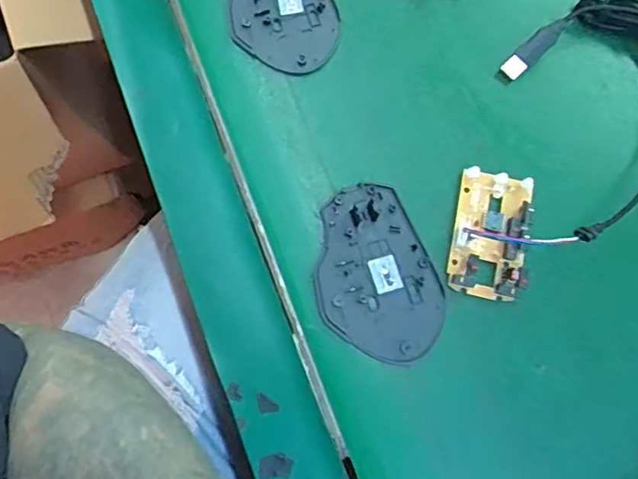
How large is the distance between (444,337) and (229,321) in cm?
28.9

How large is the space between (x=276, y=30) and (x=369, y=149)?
10.8cm

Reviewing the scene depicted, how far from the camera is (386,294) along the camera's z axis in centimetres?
35.4

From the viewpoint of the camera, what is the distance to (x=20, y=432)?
0.719 feet

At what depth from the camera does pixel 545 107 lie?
1.294 ft

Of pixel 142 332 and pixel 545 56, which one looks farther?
pixel 142 332

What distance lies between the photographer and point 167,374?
49.6 cm

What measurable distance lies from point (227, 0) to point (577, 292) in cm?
36.5

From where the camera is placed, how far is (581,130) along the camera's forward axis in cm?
39.9

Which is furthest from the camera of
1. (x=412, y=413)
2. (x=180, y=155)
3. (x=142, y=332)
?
(x=412, y=413)

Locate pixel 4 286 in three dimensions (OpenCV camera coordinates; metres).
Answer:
(-0.624, 0.093, 1.067)

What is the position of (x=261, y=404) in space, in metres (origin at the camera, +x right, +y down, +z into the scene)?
(-0.035, 0.097, 0.335)

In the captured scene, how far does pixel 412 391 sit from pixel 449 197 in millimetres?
266

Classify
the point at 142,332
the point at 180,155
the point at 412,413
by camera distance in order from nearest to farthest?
the point at 180,155 < the point at 142,332 < the point at 412,413

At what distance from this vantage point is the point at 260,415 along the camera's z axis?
33.4 centimetres

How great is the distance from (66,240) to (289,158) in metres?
0.75

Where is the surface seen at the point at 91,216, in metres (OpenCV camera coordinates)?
(-0.410, -0.041, 0.977)

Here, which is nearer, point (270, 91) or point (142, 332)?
point (270, 91)

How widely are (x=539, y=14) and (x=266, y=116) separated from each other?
0.654 ft

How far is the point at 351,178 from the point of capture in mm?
367

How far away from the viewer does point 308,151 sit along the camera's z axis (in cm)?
37.3

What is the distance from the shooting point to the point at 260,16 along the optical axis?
1.268 ft

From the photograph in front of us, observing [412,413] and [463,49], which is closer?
[463,49]
